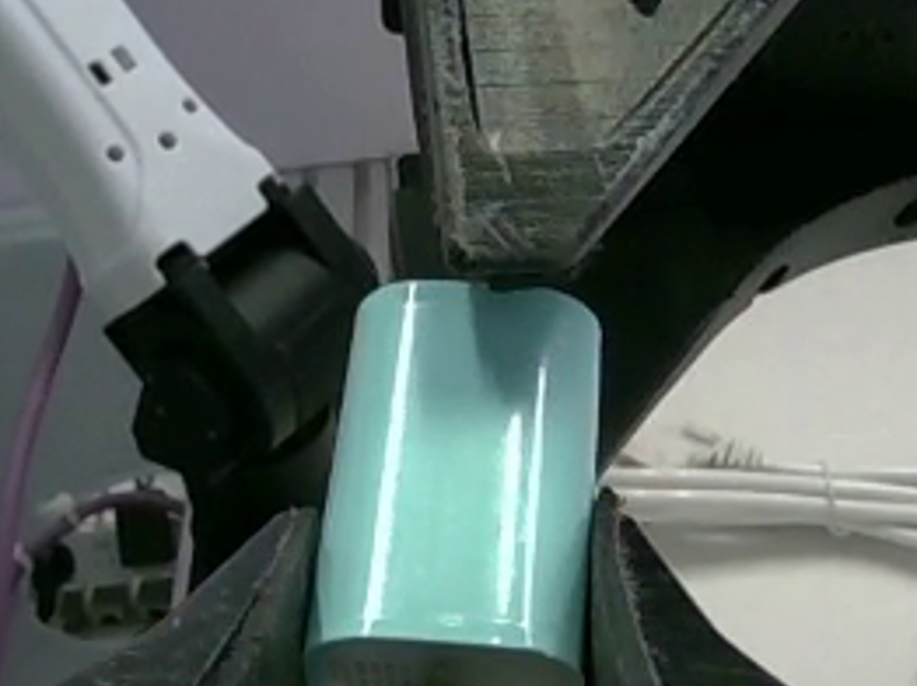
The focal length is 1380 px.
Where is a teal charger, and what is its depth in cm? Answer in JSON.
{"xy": [453, 554], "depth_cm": 12.5}
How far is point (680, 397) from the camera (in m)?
0.61
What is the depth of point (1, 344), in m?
0.69
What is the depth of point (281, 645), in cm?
10.2
